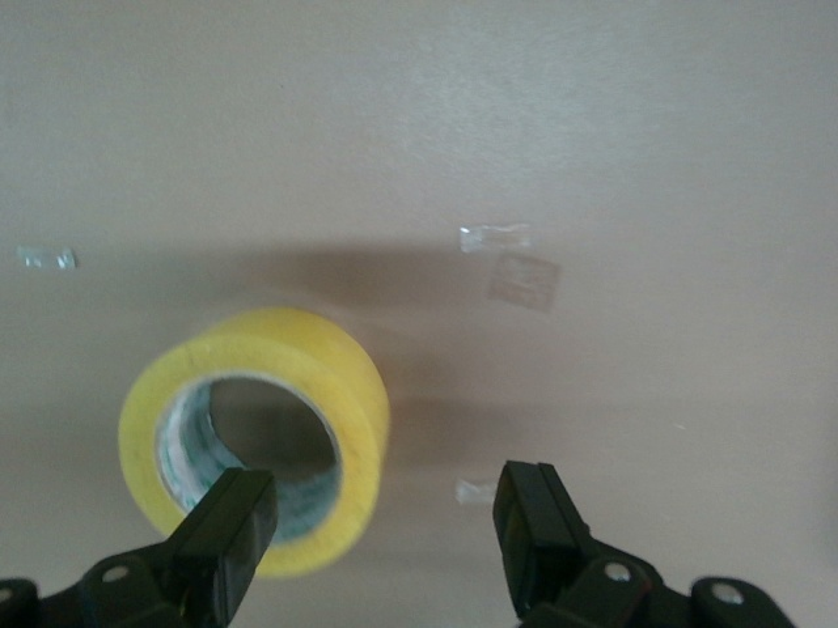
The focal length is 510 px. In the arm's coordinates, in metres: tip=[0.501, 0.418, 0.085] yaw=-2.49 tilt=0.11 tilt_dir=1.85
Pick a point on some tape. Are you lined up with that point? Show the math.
Tape: pixel (292, 349)
Spot straight below the gripper: (405, 397)
Gap right in the picture ≈ -0.040 m
Gap up in the picture ≈ 0.040 m
Picture right, in the arm's axes = (cos(yaw), sin(yaw)) = (cos(-2.49), sin(-2.49)) = (-0.795, -0.606)
Picture up, in the arm's axes = (-sin(yaw), cos(yaw)) = (0.606, -0.795)
Move = gap right × picture right + gap up × picture up = -0.040 × (-0.795, -0.606) + 0.040 × (0.606, -0.795) = (0.056, -0.008) m
Goal = tip + move = (0.501, 0.418) + (0.056, -0.008) = (0.557, 0.410) m
Length of the move = √(0.056² + (-0.008)²) = 0.057 m
Lined up (within 0.02 m)? 0.057 ≥ 0.02, so no
